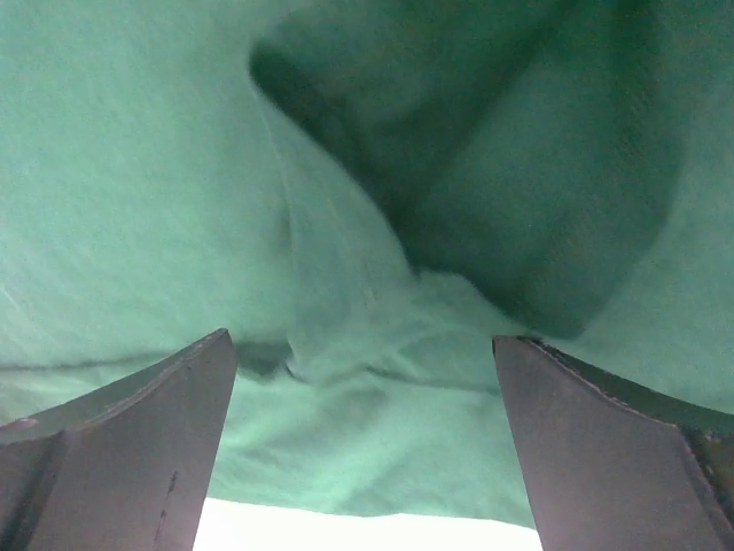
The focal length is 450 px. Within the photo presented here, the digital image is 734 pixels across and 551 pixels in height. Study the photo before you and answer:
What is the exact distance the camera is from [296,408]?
206mm

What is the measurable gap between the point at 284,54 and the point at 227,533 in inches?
14.15

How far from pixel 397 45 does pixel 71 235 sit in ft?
0.610

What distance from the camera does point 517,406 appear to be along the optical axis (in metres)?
0.127

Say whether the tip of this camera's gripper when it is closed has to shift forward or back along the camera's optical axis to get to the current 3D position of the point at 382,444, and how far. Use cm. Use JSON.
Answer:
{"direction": "forward", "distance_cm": 5.1}

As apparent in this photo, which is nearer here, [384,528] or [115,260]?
[115,260]

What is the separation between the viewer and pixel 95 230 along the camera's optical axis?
0.673ft

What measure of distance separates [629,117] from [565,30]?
0.025 meters

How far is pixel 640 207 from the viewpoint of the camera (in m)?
0.115

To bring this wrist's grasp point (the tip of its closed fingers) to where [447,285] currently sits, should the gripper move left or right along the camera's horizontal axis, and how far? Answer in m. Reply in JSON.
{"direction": "right", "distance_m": 0.026}

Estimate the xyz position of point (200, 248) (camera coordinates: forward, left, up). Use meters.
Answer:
(0.186, 0.070, 0.014)

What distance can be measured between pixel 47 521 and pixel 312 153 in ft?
0.334

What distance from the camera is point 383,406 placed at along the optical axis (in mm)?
185

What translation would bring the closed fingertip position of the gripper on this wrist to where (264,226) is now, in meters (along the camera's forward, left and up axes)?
(0.015, 0.037, 0.038)

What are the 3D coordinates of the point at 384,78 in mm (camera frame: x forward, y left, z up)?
(118, -4, 54)

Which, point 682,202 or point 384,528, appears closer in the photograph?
point 682,202

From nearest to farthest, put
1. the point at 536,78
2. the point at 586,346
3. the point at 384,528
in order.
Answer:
the point at 536,78
the point at 586,346
the point at 384,528

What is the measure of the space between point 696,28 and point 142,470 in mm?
142

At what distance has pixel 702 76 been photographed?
0.309ft

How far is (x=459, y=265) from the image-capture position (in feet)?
0.465

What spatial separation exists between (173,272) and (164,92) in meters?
0.081

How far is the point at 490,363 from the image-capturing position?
157 millimetres

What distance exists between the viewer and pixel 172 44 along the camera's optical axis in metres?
0.141

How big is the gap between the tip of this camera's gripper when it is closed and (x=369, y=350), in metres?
0.017

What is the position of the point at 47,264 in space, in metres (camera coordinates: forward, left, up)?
(0.236, 0.171, 0.009)

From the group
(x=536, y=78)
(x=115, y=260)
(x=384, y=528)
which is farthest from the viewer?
(x=384, y=528)
